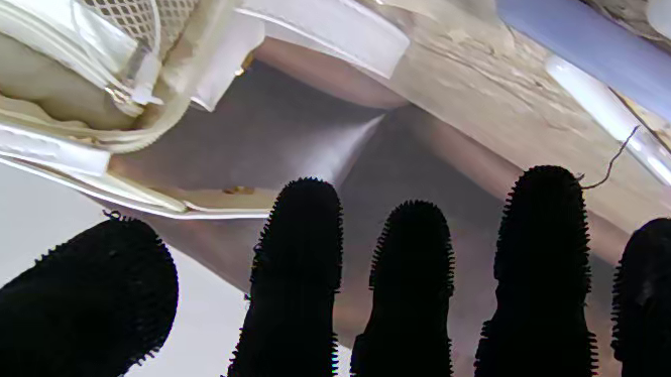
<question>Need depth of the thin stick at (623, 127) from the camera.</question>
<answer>7.8 inches</answer>
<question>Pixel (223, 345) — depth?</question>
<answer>19.0 inches</answer>
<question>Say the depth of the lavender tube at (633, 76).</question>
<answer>5.5 inches</answer>
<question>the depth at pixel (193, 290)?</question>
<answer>19.3 inches</answer>
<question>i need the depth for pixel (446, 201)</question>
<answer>19.4 inches</answer>
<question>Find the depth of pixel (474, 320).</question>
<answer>18.8 inches</answer>
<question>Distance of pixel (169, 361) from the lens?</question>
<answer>18.9 inches</answer>
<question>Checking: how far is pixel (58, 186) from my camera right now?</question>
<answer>19.9 inches</answer>
